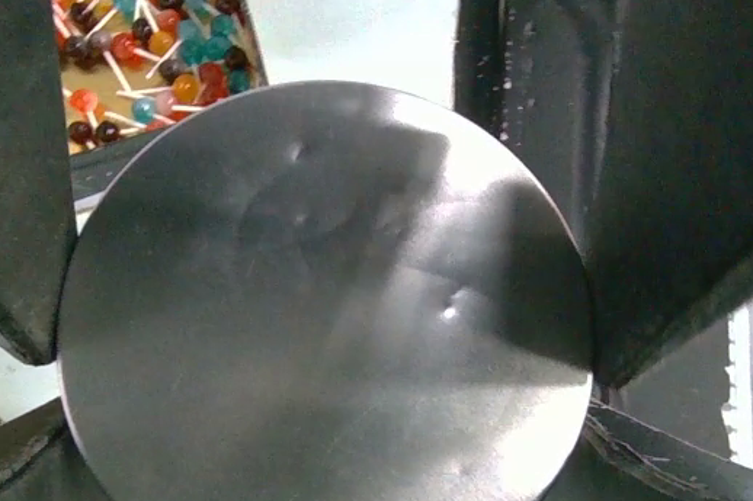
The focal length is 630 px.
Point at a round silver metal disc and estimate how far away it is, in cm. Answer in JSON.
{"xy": [326, 312], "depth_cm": 9.5}
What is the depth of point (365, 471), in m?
0.089
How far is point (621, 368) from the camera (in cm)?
9.0
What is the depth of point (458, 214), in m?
0.100
